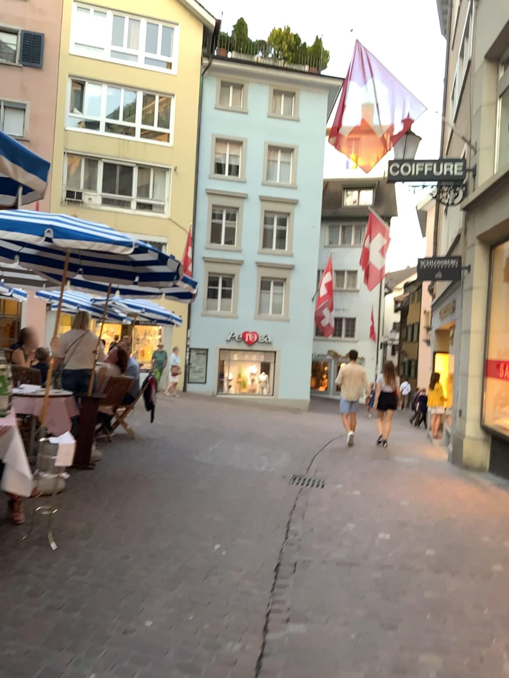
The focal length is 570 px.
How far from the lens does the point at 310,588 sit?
11.2ft

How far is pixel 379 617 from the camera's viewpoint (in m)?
3.06

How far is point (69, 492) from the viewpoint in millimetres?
4867

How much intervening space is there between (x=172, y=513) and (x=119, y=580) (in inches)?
54.1

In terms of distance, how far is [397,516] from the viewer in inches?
195

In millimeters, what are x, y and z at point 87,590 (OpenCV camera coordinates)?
(-892, 1393, 3047)

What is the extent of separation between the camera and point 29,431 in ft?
11.5

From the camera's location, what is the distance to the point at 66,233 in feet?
13.7

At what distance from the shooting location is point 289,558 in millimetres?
3877

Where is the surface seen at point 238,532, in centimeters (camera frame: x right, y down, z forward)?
(-11, 154, 433)

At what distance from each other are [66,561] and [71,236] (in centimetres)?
226

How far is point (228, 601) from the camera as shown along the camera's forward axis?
10.2 ft

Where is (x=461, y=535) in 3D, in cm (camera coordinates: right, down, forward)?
(166, 162, 452)

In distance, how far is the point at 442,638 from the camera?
2.85 meters
